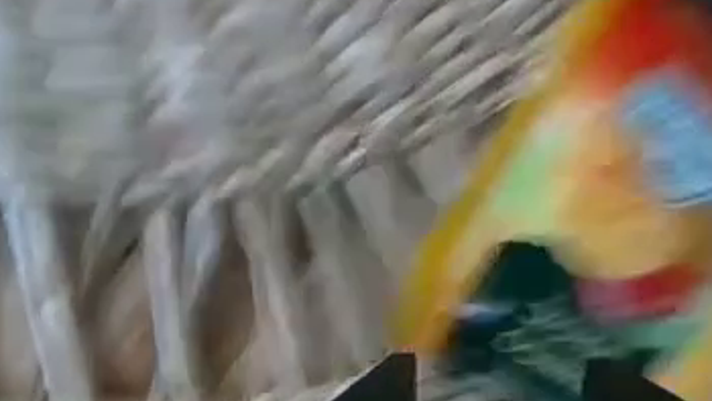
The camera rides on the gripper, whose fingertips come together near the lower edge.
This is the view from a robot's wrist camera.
Tell me the sideways offset of the sachet at column 631, row 210 relative to the end effector. Roughly is fine. Don't use digits.
twenty-two millimetres to the right

Please estimate how far the sachet at column 631, row 210 lies ahead of the gripper tips along its pointing axis. Roughly is fine. Don't use digits.
eighteen millimetres

